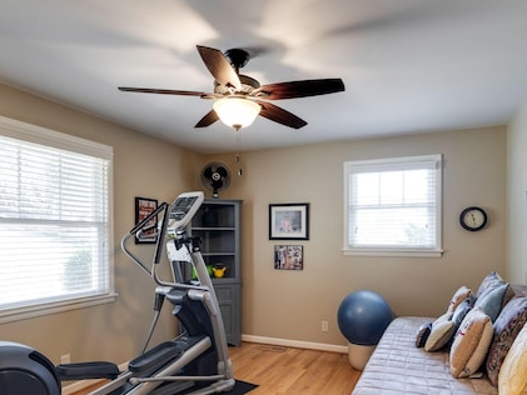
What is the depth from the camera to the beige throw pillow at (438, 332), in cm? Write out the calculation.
Edge pixels: (447, 312), (434, 352)
Real size across the line of sight ≈ 28.3 cm
Apparent size = √((447 − 434)² + (352 − 312)²) = 42 px
Focal length ≈ 370 px
Distance = focal length × real size / apparent size = 370 × 28.3 / 42 = 249.3 cm
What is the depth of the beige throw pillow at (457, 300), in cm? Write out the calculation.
Edge pixels: (447, 310), (471, 290)
Real size across the line of sight ≈ 25.6 cm
Apparent size = √((471 − 447)² + (310 − 290)²) = 31 px
Distance = focal length × real size / apparent size = 370 × 25.6 / 31 = 305.5 cm
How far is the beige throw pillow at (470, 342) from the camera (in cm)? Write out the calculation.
Edge pixels: (484, 312), (456, 378)
Real size across the line of sight ≈ 39.3 cm
Apparent size = √((484 − 456)² + (378 − 312)²) = 72 px
Distance = focal length × real size / apparent size = 370 × 39.3 / 72 = 202.0 cm
